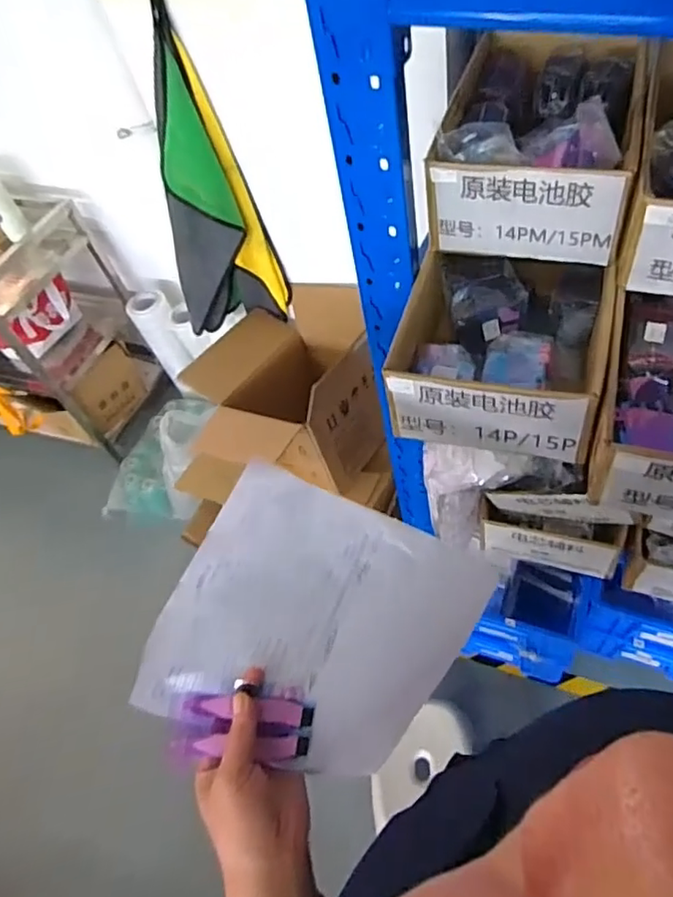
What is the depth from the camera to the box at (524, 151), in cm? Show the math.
Edge pixels: (535, 34), (535, 260)
Actual size across the line of sight ≈ 29.0 cm
Size in pixels = 260 - 34 = 226 px
Focal length ≈ 580 px
Depth = focal length · actual size / size in pixels = 580 · 29.0 / 226 = 74.4 cm
